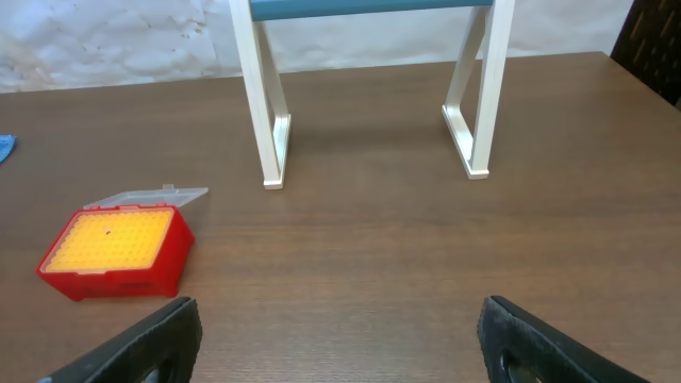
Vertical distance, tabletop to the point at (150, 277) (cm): 4
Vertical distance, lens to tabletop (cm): 34
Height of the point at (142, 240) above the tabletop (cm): 6
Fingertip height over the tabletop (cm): 25
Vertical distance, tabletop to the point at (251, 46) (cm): 18
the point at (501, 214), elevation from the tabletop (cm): 0
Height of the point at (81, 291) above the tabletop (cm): 2
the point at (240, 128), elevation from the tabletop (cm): 0
